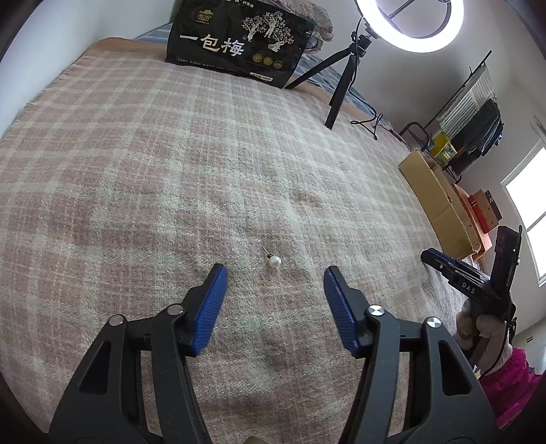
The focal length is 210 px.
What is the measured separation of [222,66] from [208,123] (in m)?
0.182

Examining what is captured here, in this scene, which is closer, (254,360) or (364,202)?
(254,360)

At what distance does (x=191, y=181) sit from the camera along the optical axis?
15.0cm

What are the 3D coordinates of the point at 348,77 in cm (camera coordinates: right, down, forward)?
(13.5, -25.0, 30.4)

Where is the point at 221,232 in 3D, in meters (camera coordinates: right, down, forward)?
(-0.035, 0.011, 0.139)

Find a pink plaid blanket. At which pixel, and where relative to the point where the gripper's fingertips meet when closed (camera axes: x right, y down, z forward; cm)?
(170, 170), offset (-7.9, -6.9, 1.5)

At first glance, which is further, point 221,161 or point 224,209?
point 221,161

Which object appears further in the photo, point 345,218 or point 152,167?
point 345,218

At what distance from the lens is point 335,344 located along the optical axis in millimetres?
129

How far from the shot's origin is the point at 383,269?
196 mm

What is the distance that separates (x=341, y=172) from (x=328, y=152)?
0.120ft

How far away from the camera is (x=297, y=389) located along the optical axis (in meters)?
0.100

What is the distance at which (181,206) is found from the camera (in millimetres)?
135

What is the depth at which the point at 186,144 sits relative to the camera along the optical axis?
0.167 m

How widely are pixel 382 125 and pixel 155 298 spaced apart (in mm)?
750

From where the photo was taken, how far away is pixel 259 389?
3.62 inches

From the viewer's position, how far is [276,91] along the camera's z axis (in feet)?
1.099

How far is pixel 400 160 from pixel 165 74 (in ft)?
1.775
